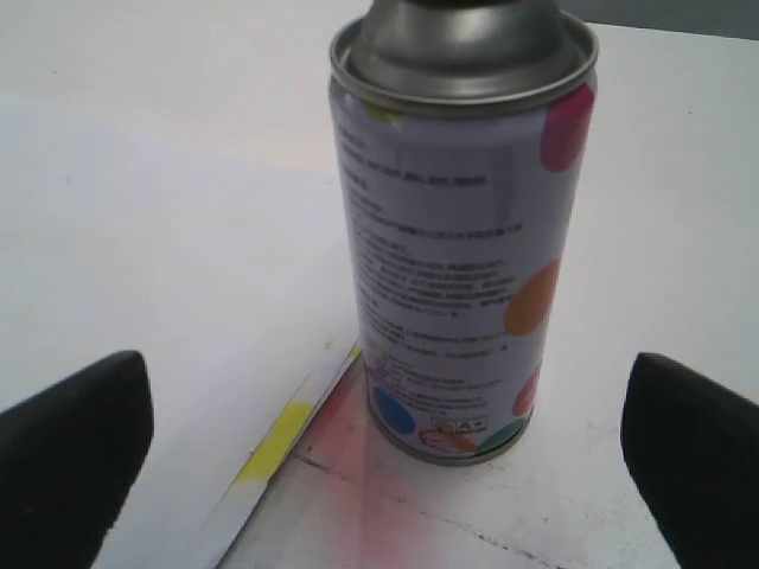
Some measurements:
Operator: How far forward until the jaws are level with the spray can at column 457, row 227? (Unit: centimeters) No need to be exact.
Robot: approximately 2 cm
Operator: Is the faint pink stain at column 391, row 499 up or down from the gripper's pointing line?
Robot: down
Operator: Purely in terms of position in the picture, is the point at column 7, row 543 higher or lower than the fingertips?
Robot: lower
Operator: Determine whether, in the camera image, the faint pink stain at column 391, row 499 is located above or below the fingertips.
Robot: below
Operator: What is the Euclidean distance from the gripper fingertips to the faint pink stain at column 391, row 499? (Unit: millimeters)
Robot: approximately 79 mm
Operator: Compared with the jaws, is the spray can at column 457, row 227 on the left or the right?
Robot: right
